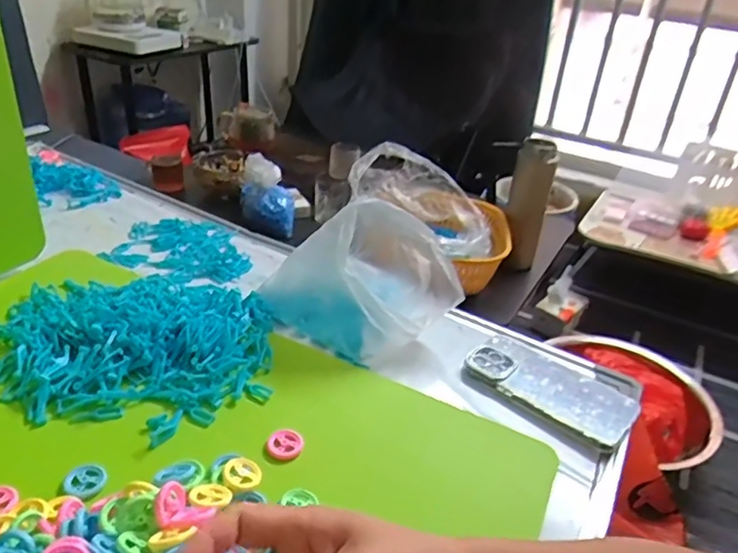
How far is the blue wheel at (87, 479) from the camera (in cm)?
45.2
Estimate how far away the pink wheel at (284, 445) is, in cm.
50.6
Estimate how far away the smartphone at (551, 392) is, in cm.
60.3
